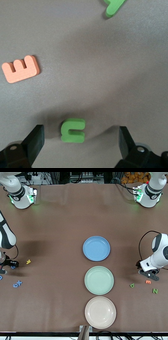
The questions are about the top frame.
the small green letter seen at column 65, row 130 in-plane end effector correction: left by 0.6 in, up by 0.5 in
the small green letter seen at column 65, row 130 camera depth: 5.9 in
